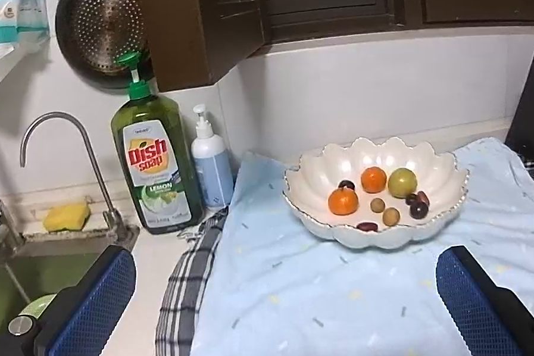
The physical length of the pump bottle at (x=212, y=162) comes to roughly 18.0 cm.
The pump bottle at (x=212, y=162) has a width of 5.9 cm.
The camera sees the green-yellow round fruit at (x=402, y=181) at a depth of 55.6 cm.
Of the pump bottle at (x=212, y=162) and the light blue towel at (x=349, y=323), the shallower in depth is the light blue towel.
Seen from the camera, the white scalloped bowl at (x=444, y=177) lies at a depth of 55.1 cm.
